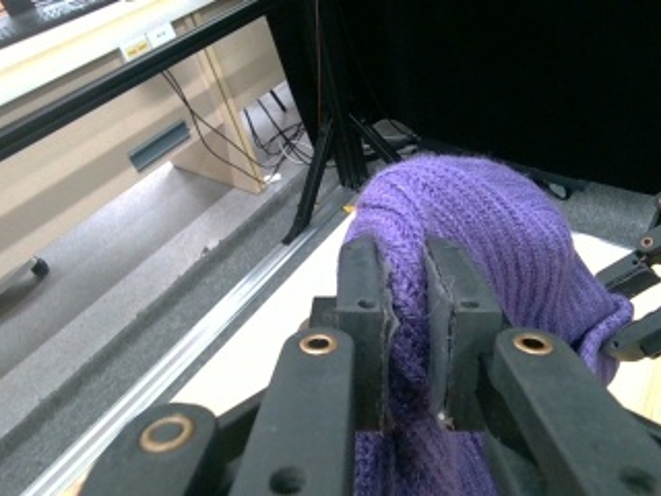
Find the depth of point 405,211. Measure in centimeters. -> 11.9 centimetres
Which one is farther, camera-wise: point 294,172 or point 23,156? -> Point 294,172
Between point 451,311 and point 459,100, which is further from where the shot was taken? -> Point 459,100
How far off is point 405,226 from whoever took this picture? Measure in centimeters. -> 11.3 centimetres
Distance of point 335,143 from the lens? Measure in centimeters. -> 150.7 centimetres
Estimate the real-world distance between point 459,100 and point 335,143. Measure in centimeters. -> 42.4 centimetres
Find the distance between point 294,172 and point 23,156. Measure in centimeters. -> 90.3 centimetres
